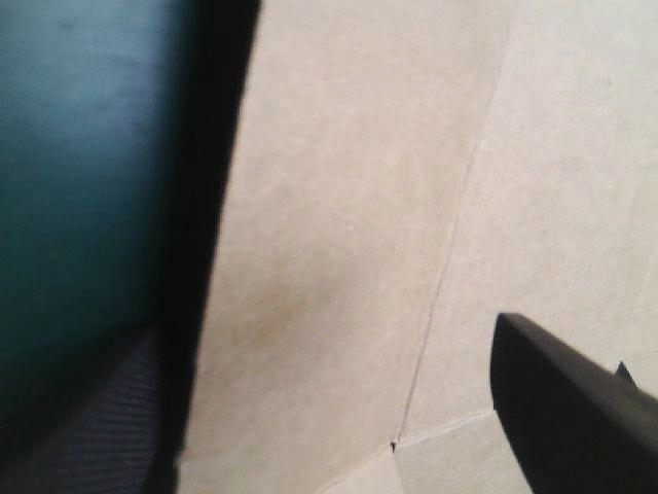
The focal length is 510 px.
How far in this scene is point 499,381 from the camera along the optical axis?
11.6 cm

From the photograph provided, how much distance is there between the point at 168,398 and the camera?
0.128m

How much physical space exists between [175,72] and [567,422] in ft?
0.319

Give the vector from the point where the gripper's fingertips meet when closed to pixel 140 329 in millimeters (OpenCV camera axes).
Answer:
(-41, -8, -11)

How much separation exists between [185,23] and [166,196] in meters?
0.035

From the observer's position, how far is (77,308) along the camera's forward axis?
4.23 inches

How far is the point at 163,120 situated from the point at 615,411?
0.095 m

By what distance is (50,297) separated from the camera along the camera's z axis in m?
0.104

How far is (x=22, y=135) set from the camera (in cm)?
9.1

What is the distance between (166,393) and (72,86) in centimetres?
7.6

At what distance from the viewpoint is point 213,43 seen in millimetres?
104

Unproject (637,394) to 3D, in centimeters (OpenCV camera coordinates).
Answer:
(5.1, 2.8, 8.3)

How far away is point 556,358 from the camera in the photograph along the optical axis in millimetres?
95

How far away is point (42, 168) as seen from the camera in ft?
0.311

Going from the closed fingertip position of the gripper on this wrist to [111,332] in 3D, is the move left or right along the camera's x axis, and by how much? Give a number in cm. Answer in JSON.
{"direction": "left", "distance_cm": 4.8}

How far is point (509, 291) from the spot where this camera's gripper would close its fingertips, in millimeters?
112

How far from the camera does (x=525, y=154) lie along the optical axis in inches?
7.05

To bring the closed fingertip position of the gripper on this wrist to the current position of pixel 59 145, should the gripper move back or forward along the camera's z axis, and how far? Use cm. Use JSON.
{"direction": "back", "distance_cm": 2.5}

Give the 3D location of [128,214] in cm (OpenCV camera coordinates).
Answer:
(-4.1, -0.1, 10.7)

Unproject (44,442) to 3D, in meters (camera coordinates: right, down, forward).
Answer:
(-0.039, 0.031, 0.071)

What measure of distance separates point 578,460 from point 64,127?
0.351 feet

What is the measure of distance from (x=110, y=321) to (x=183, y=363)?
0.020 meters
